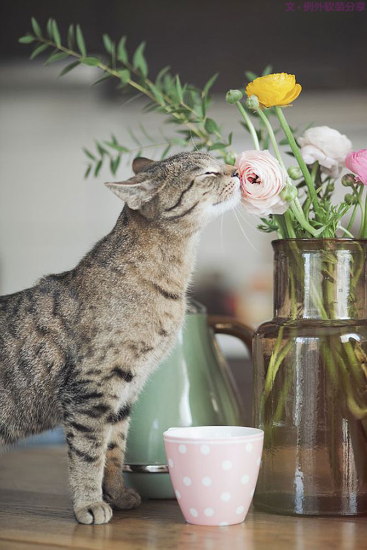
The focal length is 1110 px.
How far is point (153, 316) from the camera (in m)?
1.102
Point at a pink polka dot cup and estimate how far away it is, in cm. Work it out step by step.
Location: (214, 470)
Endpoints: (211, 426), (217, 525)
Size in pixels = √((217 - 211)² + (525 - 426)²) = 99 px
Physical size ≈ 8.7 cm
Depth = focal length × physical size / size in pixels = 1110 × 8.7 / 99 = 97.5 cm
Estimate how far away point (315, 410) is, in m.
1.027
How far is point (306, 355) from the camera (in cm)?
103.5
